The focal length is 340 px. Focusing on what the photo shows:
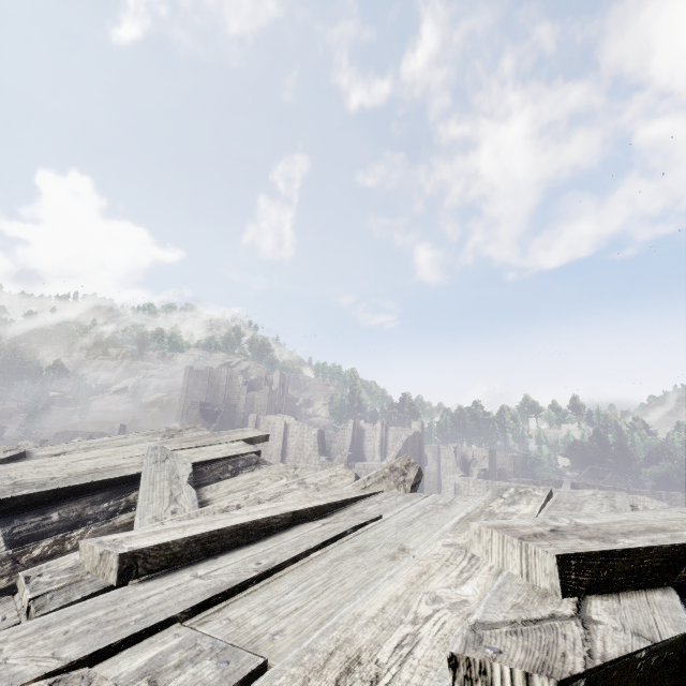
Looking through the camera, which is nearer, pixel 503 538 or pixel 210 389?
pixel 503 538

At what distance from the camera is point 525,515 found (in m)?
2.71

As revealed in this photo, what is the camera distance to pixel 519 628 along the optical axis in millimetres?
1011

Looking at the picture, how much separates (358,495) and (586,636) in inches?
118

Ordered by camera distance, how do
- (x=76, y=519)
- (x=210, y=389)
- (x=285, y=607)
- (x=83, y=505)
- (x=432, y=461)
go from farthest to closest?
(x=210, y=389) > (x=432, y=461) > (x=83, y=505) > (x=76, y=519) > (x=285, y=607)

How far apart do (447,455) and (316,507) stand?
48.9 metres

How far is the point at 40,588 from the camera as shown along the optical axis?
2.36 m

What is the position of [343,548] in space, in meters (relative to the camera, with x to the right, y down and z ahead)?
(0.00, 1.40, 2.34)

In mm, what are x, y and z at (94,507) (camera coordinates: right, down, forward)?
(-2618, 1736, 3619)

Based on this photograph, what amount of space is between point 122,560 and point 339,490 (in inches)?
104

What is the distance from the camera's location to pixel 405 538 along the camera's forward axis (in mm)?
2449

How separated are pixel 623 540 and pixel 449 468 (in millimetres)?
50344

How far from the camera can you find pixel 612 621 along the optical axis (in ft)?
3.44

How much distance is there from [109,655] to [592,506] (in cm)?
326

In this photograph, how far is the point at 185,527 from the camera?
2.45 meters

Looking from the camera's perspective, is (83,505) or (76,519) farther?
(83,505)

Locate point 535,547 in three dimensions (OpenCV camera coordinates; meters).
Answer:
(0.74, 0.79, 1.33)

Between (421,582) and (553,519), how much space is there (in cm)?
77

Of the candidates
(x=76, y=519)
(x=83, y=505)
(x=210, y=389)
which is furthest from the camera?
(x=210, y=389)

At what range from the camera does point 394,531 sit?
2.64 meters

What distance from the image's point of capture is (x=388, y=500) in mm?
3736

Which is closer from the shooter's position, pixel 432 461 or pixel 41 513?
pixel 41 513

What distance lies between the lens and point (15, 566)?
107 inches
